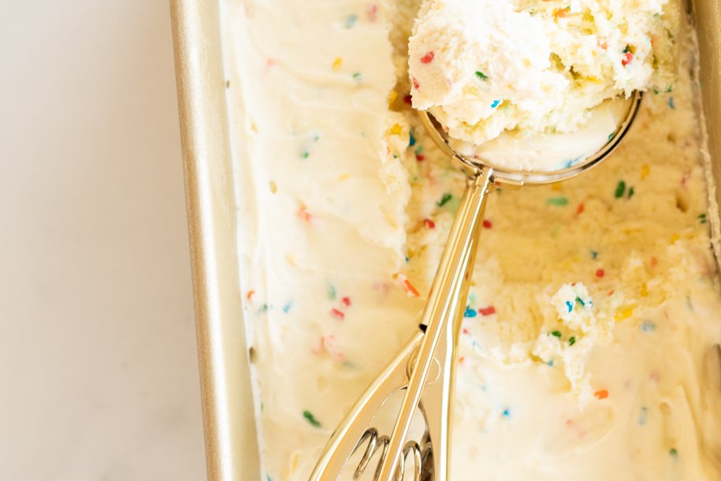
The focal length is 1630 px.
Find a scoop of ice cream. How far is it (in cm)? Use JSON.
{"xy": [530, 48], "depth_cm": 35.2}
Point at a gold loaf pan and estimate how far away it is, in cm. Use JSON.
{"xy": [232, 461], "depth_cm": 36.0}
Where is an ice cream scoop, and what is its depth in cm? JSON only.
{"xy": [409, 449], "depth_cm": 35.7}
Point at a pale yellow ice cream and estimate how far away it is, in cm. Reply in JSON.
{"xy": [384, 204], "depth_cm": 37.4}
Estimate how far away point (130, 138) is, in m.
0.422
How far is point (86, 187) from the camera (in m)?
0.423
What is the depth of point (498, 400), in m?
0.373
